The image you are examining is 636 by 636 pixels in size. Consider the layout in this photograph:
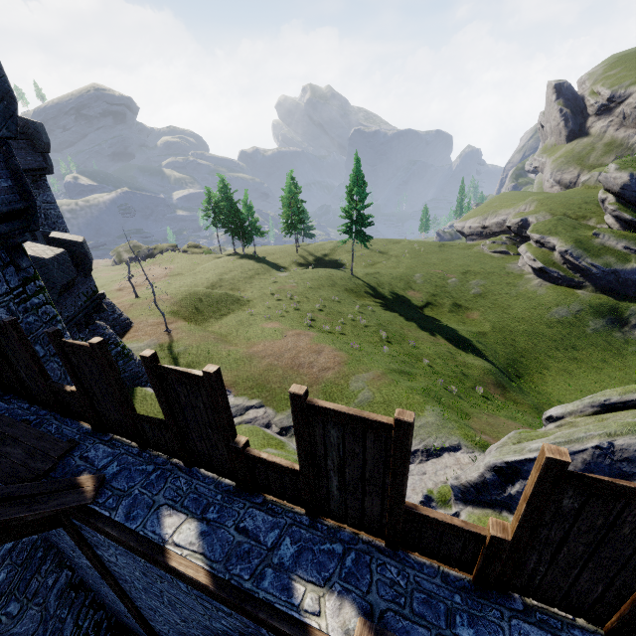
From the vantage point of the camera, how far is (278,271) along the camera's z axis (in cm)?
4616

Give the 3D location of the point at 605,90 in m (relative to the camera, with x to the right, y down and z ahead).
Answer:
(51.43, -40.59, 56.84)

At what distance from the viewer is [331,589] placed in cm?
335

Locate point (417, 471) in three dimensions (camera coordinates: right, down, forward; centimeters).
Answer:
(472, 725, 1502)

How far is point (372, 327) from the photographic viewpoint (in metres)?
31.7

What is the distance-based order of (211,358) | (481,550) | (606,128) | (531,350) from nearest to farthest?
(481,550) → (211,358) → (531,350) → (606,128)

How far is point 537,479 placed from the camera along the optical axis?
2420 millimetres

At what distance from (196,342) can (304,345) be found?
874cm

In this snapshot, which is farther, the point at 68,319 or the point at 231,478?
the point at 68,319

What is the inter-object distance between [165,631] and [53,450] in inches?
198

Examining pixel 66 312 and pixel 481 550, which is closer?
pixel 481 550

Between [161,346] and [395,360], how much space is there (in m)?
18.3

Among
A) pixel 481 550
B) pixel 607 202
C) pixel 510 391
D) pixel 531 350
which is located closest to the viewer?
pixel 481 550

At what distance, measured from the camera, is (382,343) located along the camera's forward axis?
29.0m

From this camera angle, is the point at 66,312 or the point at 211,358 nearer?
the point at 66,312

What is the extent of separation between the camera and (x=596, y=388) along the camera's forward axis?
28.3m

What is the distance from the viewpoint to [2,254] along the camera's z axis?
22.5 feet

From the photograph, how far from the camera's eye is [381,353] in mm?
26078

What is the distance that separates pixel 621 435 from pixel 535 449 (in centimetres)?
216

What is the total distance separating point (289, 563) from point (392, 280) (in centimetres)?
4278

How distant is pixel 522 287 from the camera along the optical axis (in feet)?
133

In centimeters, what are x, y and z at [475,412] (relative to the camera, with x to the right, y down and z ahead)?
(1019, 614, 2058)

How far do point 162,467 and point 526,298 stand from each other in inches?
1732
